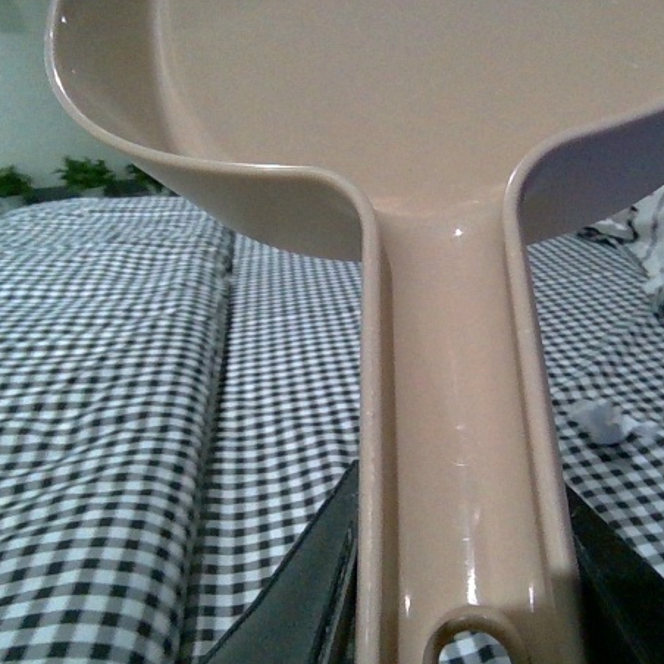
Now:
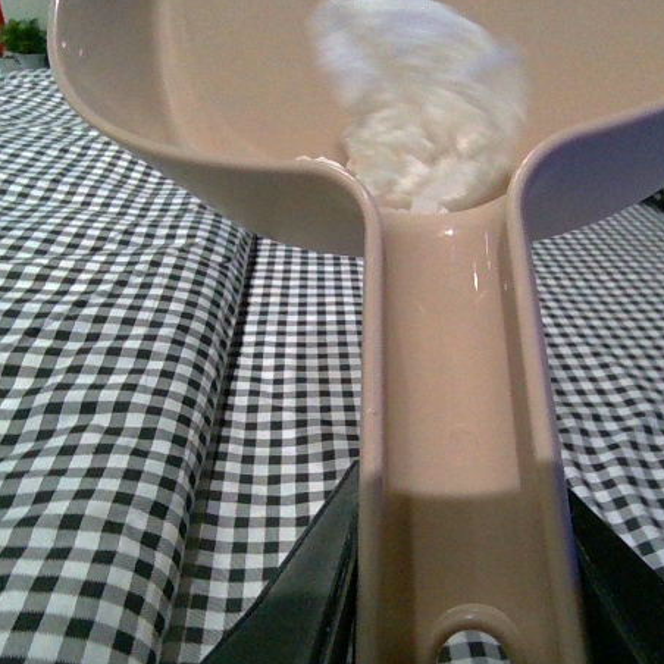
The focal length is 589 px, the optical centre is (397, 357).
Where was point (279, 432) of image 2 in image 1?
[261, 428]
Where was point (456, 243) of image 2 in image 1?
moved
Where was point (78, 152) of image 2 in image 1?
[80, 260]
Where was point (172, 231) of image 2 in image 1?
[163, 304]
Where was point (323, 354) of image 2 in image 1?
[291, 375]
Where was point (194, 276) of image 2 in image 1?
[183, 331]
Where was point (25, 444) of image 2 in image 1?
[82, 445]
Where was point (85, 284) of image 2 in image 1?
[104, 346]
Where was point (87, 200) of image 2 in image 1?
[92, 293]
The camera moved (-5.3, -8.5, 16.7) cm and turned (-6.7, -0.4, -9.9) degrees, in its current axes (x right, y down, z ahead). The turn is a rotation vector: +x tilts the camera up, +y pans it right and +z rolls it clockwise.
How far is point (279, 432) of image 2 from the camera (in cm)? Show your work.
In image 1: (261, 428)
Lens distortion: small
Corrected for the turn = (261, 428) rotated by (6.7, 0.4, 9.9) degrees = (262, 335)
Parallax in y = 335 − 432 = -97 px
Pixels from centre = 335 − 357 = -22 px
Depth = (focal length × move down − pixels from centre × move ahead) / parallax = (589 × (-8.5) − (-22) × 16.7) / (-97) = (-5006.5 − (-367.4)) / (-97) = -4639.1 / (-97) = 47.8 cm
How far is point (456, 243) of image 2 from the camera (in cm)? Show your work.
In image 1: it moved, so can't triangulate
Depth by eye ≈ 11.7 cm
